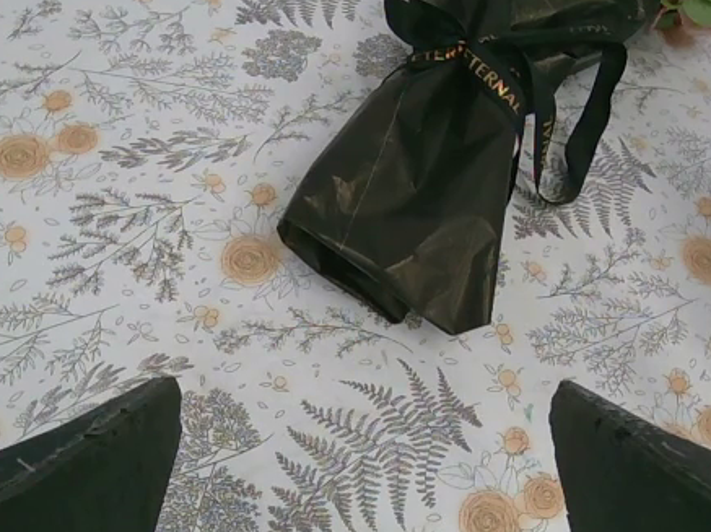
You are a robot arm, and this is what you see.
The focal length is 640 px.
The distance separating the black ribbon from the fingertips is 0.37 m.
